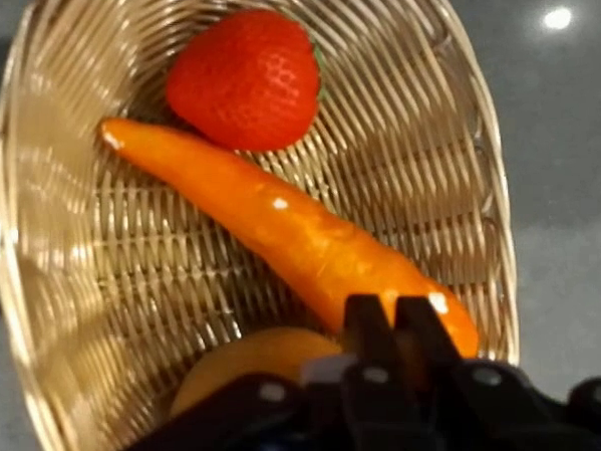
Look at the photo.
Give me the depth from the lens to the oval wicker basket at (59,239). Around 21.7 cm.
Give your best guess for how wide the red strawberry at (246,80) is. Close to 4.7 cm.
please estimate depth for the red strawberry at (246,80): It's 21.8 cm away.
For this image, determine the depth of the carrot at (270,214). Around 23.2 cm.
